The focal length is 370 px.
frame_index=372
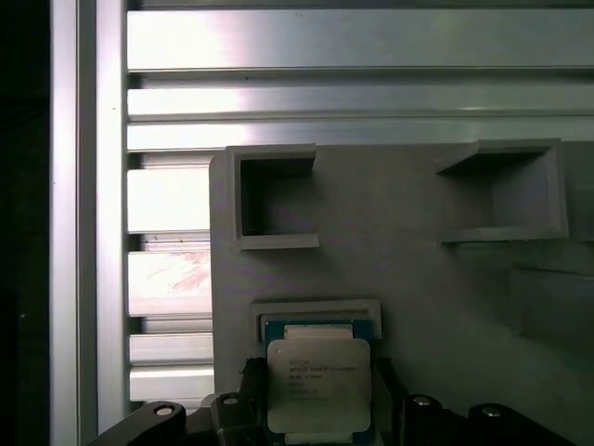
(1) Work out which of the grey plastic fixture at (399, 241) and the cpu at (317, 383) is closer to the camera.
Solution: the cpu
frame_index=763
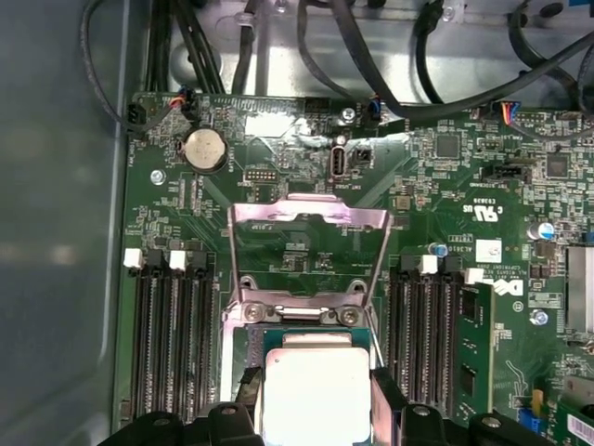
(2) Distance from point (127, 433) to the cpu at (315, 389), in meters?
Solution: approx. 0.075 metres
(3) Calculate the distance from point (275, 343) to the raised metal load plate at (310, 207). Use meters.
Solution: approx. 0.061 metres
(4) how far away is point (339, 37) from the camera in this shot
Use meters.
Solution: approx. 0.205 metres
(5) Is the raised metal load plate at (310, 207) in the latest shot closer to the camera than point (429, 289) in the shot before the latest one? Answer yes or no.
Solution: yes
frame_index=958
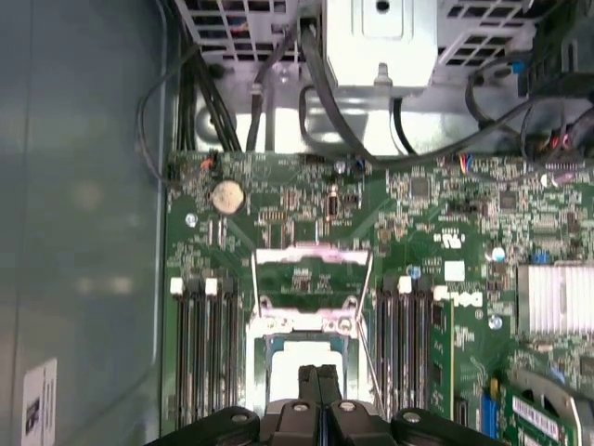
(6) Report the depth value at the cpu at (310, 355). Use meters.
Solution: approx. 0.226 metres
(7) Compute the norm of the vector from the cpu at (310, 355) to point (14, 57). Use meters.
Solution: approx. 0.199 metres
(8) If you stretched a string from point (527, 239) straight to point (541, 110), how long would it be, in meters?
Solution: approx. 0.093 metres
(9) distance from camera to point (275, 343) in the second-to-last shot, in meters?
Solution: approx. 0.154 metres
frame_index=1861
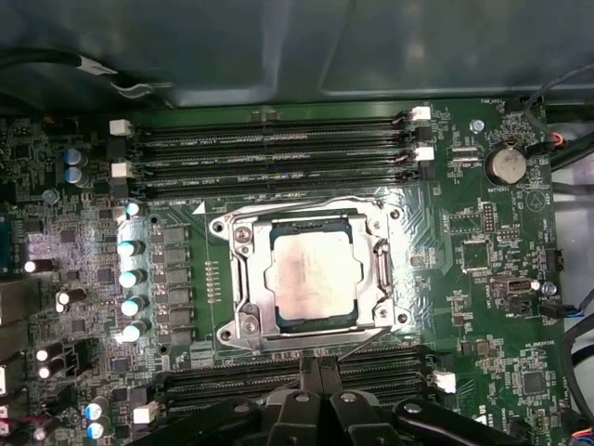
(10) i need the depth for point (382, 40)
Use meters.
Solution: approx. 0.143 metres
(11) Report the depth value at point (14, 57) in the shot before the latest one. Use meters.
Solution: approx. 0.113 metres
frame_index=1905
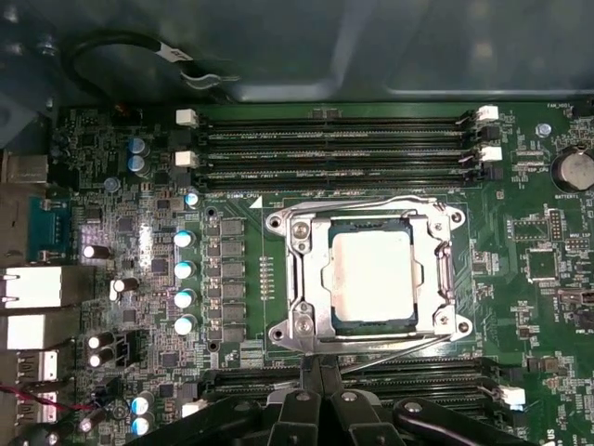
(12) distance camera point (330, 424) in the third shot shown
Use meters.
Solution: approx. 0.112 metres
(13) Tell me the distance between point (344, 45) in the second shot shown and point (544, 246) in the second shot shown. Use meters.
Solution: approx. 0.150 metres
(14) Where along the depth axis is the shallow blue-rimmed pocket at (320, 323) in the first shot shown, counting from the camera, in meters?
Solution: approx. 0.156 metres
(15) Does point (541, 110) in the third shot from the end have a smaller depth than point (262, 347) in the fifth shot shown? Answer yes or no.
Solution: no
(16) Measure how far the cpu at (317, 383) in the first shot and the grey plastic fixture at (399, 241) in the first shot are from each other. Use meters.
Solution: approx. 0.073 metres
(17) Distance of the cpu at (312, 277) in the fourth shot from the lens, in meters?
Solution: approx. 0.189 metres
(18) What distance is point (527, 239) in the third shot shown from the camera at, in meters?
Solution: approx. 0.239 metres
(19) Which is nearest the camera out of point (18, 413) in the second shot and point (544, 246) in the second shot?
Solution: point (18, 413) in the second shot
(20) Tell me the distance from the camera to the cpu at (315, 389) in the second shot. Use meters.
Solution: approx. 0.147 metres
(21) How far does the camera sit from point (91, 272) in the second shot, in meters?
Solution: approx. 0.162 metres
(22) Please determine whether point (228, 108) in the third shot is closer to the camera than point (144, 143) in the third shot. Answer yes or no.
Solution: no
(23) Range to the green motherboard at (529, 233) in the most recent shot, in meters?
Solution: approx. 0.195 metres
